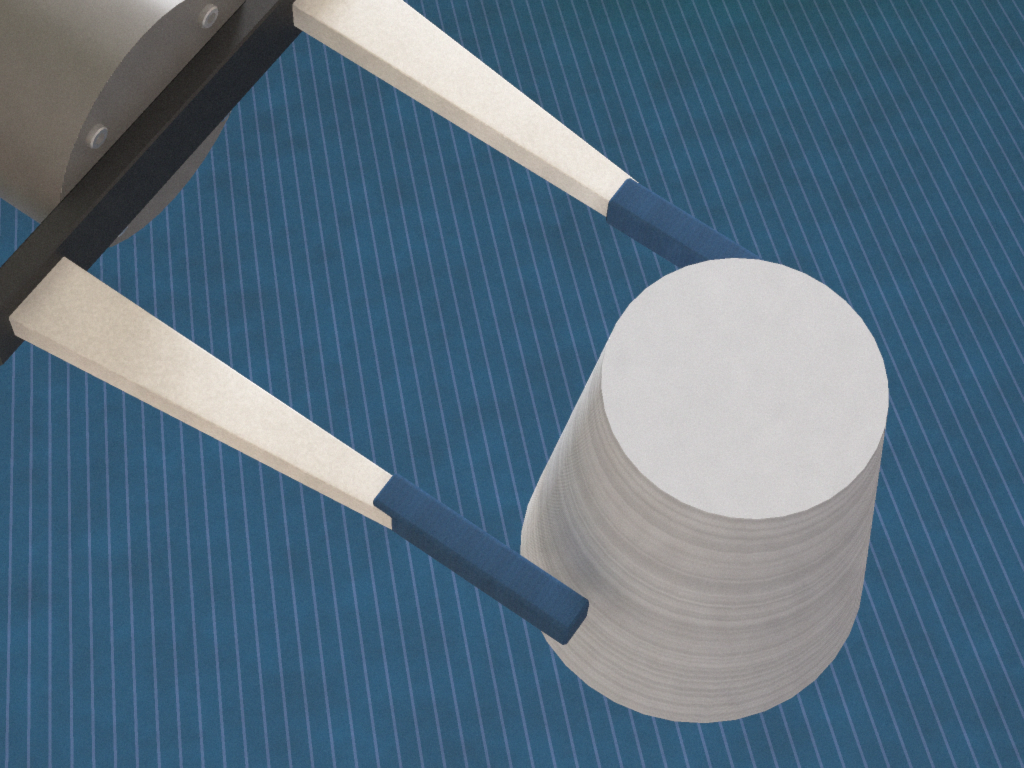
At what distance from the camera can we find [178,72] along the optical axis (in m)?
0.439

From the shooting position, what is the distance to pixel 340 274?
2.178 metres

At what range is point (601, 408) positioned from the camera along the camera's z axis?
1.240 ft

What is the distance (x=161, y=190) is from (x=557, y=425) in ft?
5.094

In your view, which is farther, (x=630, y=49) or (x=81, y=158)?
(x=630, y=49)

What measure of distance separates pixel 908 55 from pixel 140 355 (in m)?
2.111

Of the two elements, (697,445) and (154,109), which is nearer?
(697,445)

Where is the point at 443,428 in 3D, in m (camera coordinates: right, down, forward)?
(-0.062, 0.040, 2.011)

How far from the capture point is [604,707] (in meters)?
1.765

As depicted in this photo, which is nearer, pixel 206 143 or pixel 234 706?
pixel 206 143

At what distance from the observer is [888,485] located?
194.2cm

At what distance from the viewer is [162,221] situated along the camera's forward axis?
2249mm

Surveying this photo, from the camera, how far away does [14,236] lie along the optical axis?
7.337ft

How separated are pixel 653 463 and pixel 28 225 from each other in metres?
1.954

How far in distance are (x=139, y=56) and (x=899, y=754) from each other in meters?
1.399

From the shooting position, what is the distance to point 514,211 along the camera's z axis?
224.6 cm

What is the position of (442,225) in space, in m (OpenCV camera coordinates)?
(-0.070, -0.159, 2.232)
